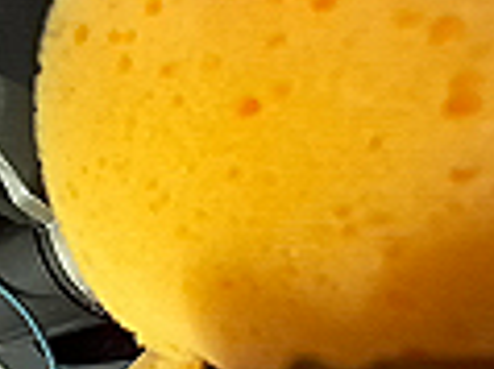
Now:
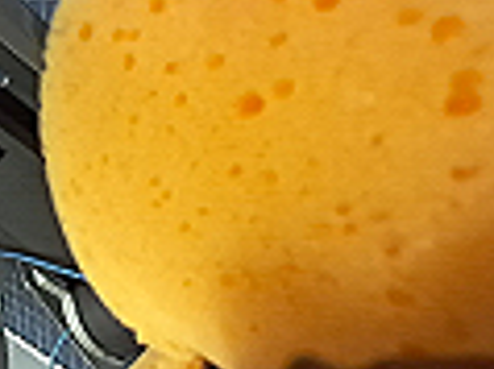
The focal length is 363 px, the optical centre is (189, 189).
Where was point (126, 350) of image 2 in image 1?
[6, 335]
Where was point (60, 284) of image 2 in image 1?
out of view
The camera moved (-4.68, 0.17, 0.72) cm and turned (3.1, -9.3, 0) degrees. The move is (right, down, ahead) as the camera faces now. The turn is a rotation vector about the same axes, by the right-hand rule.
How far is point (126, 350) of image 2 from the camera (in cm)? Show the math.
In image 1: (6, 335)
Lens distortion: small
With the camera's turn undone = (6, 335) rotated by (-3.1, 9.3, 0) degrees = (72, 348)
Parallax in x = 72 − 126 = -54 px
Pixels from centre = 72 − 189 = -117 px
Depth = (focal length × move right − pixels from centre × move ahead) ÷ parallax = (363 × (-4.68) − (-117) × 0.72) ÷ (-54) = (-1698.84 − (-84.24)) ÷ (-54) = -1614.6 ÷ (-54) = 29.9 cm
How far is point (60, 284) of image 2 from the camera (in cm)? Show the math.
In image 1: out of view, so can't triangulate
Estimated depth ≈ 28.4 cm
